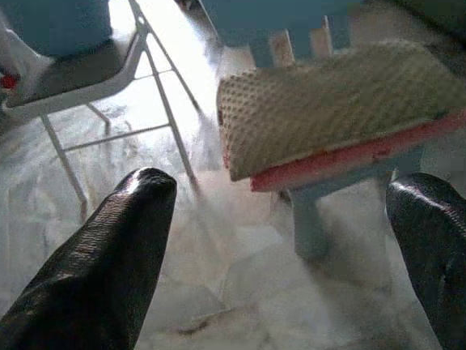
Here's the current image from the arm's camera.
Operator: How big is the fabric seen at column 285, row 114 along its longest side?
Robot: about 41 cm
